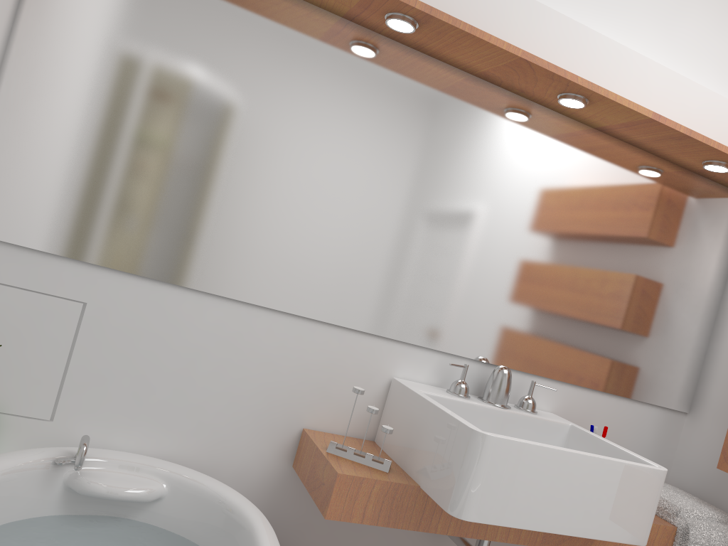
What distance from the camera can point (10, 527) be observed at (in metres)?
1.45

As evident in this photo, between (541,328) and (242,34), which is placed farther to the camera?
(541,328)

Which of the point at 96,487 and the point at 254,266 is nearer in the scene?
the point at 96,487

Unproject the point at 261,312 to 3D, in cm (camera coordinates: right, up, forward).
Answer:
(-30, -12, 187)

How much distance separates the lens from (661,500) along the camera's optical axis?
2.12 m

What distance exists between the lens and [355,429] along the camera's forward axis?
2005 millimetres

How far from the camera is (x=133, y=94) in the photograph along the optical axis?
66.3 inches

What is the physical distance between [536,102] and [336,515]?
4.72 feet

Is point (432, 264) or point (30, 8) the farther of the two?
point (432, 264)

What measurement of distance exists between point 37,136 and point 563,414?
1902mm

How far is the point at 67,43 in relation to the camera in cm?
162

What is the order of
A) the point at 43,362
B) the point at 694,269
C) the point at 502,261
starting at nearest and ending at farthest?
the point at 43,362 < the point at 502,261 < the point at 694,269

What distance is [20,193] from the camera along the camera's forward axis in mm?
1617

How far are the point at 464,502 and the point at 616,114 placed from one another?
1294mm

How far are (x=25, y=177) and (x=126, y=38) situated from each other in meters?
0.45

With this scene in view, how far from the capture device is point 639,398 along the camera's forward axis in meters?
2.39

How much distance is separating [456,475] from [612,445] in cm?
66

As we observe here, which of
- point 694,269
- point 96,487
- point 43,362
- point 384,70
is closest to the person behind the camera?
point 96,487

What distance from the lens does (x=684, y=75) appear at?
233cm

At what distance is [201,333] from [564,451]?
104 cm

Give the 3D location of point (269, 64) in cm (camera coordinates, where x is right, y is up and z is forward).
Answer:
(-27, 60, 180)

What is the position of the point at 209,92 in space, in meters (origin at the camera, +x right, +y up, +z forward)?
(-0.43, 0.50, 1.75)

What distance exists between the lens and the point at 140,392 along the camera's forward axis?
1.77 m
